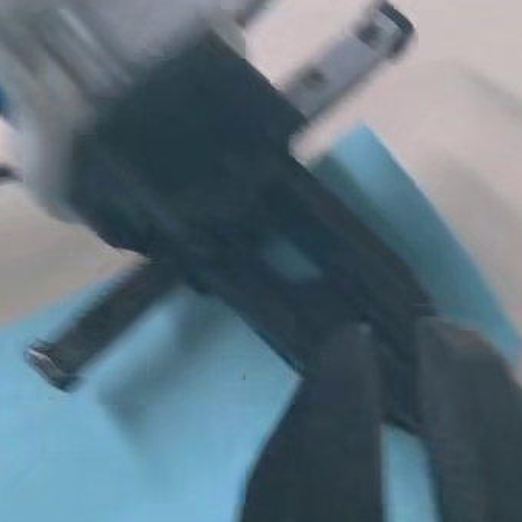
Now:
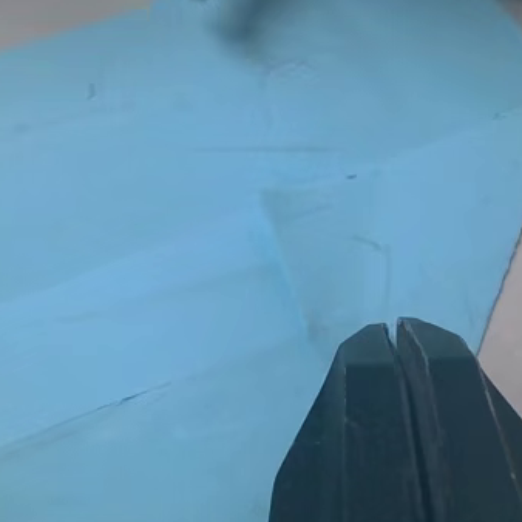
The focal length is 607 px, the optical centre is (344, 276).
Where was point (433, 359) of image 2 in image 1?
on the gripper
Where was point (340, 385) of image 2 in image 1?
on the gripper
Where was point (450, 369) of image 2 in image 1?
on the gripper
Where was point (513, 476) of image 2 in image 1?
on the gripper
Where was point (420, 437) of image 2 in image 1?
on the gripper
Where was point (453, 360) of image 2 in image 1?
on the gripper
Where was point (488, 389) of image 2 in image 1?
on the gripper
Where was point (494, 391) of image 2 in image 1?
on the gripper
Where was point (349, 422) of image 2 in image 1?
on the gripper
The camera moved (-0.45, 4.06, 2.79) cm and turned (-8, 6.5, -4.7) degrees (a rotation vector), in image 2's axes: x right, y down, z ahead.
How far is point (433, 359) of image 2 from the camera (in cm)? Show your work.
In image 1: it moves with the camera, so can't triangulate
Depth by eye: about 7.4 cm
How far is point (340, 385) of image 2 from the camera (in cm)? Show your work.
In image 1: it moves with the camera, so can't triangulate
Depth by eye: about 7.5 cm
